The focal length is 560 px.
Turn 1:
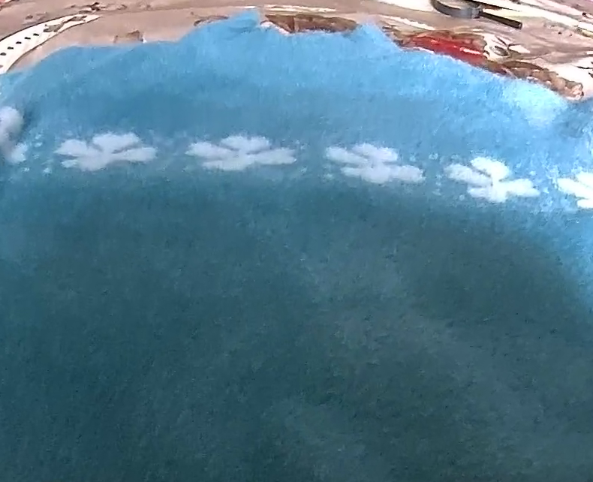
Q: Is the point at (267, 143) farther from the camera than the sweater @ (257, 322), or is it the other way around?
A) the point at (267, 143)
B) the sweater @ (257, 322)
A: A
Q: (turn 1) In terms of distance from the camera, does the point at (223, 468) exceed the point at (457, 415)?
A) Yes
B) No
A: B
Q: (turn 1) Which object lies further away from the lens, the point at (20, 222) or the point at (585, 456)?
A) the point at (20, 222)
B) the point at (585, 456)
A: A
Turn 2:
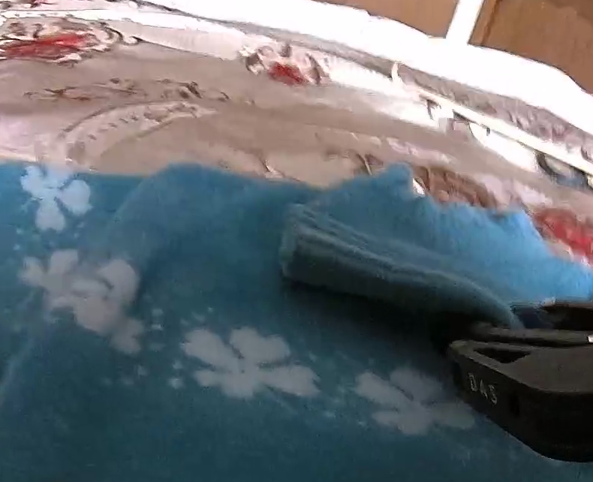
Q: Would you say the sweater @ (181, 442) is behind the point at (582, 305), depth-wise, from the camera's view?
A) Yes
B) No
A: B
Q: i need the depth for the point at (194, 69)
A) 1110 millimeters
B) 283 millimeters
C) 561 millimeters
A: C
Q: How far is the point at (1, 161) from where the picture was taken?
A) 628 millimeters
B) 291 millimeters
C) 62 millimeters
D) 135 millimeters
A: B
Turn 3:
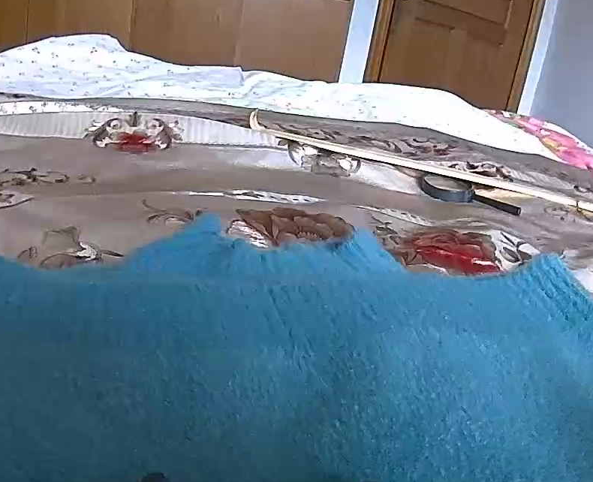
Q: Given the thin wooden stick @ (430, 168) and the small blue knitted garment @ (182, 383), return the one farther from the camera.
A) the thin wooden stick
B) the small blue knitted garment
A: A
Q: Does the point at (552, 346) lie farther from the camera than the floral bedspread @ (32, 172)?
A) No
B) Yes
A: A
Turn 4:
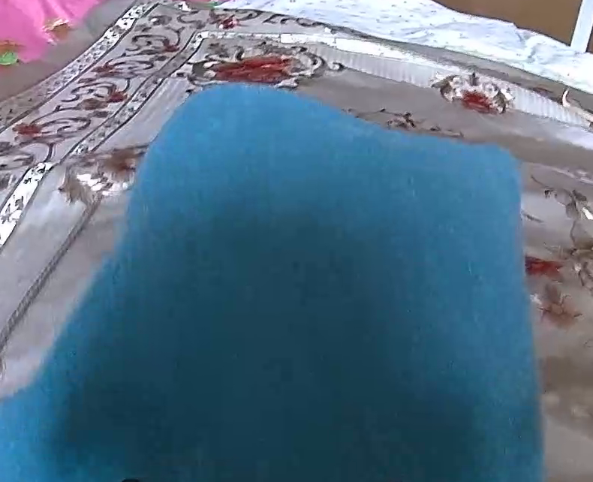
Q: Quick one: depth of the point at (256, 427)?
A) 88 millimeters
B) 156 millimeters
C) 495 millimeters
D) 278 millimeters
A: B
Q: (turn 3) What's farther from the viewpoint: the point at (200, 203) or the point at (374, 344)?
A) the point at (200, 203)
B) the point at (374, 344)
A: A
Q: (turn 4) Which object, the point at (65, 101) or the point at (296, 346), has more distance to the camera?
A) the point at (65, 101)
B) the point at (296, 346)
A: A
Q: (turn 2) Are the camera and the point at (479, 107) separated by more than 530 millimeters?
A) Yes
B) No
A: A
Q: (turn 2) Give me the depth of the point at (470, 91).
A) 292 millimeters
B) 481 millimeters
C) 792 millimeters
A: C
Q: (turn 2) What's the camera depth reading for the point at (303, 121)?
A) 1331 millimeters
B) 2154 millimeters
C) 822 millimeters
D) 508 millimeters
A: D
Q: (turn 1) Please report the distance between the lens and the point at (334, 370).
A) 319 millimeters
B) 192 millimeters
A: B
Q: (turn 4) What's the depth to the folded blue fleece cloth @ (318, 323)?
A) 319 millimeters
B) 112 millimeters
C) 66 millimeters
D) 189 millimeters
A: D
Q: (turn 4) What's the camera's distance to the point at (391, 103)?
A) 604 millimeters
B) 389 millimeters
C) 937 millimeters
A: A
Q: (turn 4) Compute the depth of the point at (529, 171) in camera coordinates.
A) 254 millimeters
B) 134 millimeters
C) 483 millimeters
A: C
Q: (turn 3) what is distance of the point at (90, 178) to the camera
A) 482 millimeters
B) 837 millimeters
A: A
